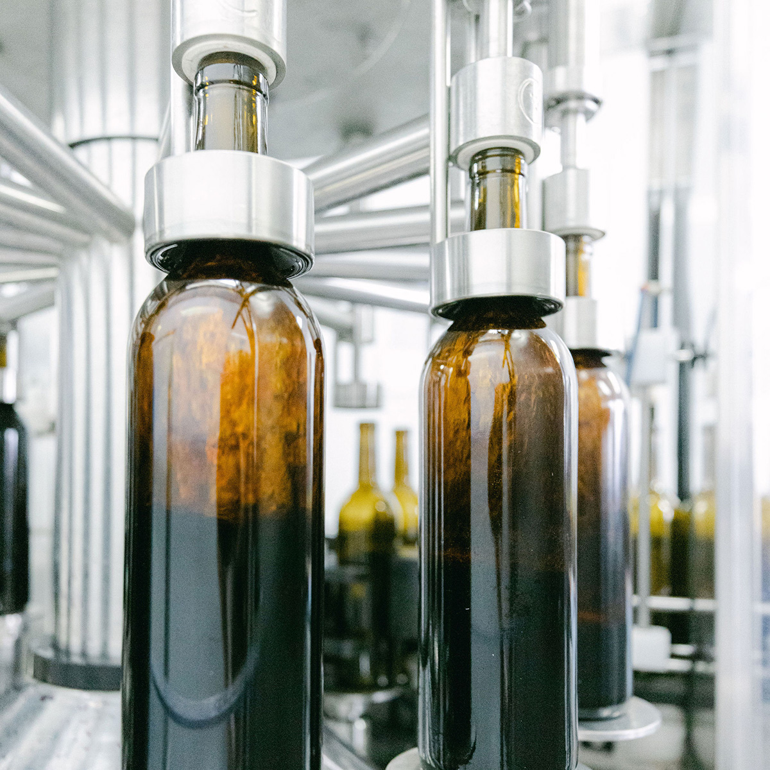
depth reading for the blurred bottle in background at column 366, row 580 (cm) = 99.8
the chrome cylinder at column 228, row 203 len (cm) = 7.6
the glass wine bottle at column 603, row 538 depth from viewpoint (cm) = 63.0
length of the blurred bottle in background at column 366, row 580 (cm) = 26.9
